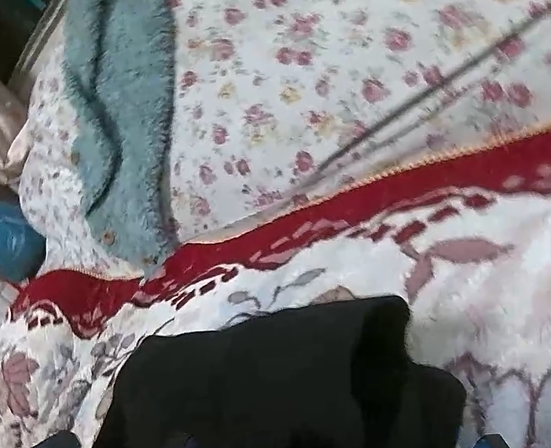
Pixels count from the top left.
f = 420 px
Prompt: Can you tell how far the spot at pixel (497, 207) is from the camera?
Response: Roughly 26.3 cm.

Prompt: How far away from the viewer does the spot at pixel (429, 349) sit?
Response: Roughly 19.1 cm.

Prompt: Distance of the spot at pixel (93, 343) from the lens?
Response: Roughly 61.7 cm.

Prompt: What's the depth to the spot at pixel (510, 71)?
Response: Roughly 33.1 cm.

Prompt: I want to know how far the spot at pixel (446, 389) is from the camera.
Response: Roughly 13.9 cm.

Prompt: Using depth, how far is the spot at pixel (93, 343) from the spot at pixel (429, 349)?
Response: Roughly 58.3 cm.

Prompt: I want to know how far the spot at pixel (534, 7) is from the camera.
Response: Roughly 29.9 cm.

